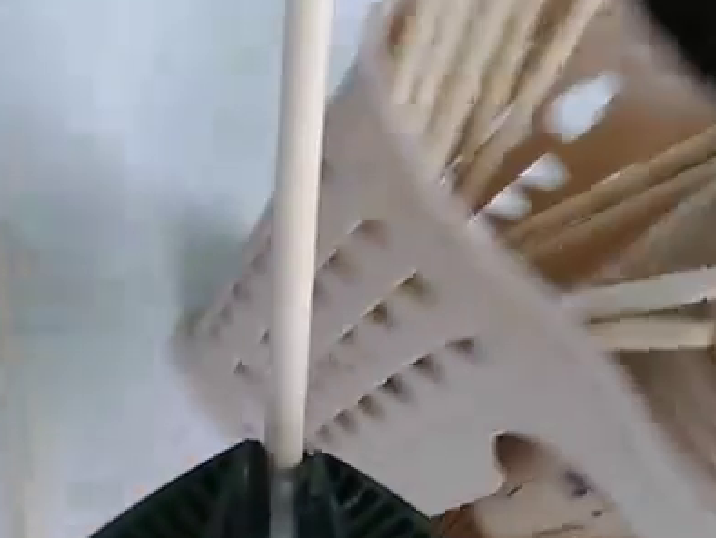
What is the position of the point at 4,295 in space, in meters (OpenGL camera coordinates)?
(-0.129, -0.009, -0.293)

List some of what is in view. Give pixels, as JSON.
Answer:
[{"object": "single chopstick", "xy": [295, 171]}]

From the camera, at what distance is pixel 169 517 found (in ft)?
0.359

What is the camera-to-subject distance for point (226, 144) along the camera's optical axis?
36.6 centimetres

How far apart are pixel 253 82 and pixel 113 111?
71mm

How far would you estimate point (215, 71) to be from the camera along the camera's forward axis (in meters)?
0.380

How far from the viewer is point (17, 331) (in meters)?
0.289

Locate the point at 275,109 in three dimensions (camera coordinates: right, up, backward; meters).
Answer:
(-0.039, 0.074, -0.386)

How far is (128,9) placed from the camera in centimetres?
37.1

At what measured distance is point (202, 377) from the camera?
30.6 centimetres

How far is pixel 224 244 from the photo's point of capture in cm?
34.5

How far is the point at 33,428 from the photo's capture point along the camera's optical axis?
0.913 feet

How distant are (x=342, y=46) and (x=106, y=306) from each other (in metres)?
0.190

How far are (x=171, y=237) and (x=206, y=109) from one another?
0.068 m

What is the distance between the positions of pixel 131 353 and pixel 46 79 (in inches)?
4.84
